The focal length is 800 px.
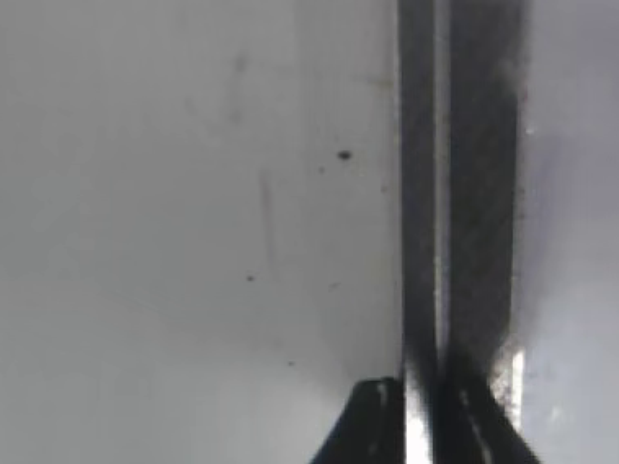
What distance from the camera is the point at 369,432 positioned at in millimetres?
100

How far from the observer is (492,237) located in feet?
0.351

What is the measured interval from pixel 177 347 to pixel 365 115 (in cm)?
4.4

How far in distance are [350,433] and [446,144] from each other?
3.9 cm

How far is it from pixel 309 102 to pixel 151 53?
2.0 centimetres

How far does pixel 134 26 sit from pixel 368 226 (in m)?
0.039

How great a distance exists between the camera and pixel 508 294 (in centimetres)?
11.0

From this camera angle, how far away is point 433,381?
4.58 inches

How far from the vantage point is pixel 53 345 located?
0.123 metres

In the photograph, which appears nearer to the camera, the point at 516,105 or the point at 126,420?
the point at 516,105

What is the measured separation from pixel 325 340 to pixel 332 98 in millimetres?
36

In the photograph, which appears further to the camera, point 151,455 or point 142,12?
point 151,455

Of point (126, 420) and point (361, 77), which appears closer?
point (361, 77)

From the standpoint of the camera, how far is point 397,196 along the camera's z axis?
10.7 centimetres

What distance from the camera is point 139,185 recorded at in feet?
0.361

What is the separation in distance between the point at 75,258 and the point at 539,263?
64 millimetres

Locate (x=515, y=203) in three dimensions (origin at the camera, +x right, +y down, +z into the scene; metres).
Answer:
(0.027, -0.004, 0.105)

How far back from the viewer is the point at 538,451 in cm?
12.0

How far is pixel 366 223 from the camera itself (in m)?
0.109

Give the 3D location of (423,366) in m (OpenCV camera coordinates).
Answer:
(0.017, 0.020, 0.116)

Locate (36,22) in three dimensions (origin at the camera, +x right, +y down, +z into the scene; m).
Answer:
(-0.033, -0.026, 0.104)
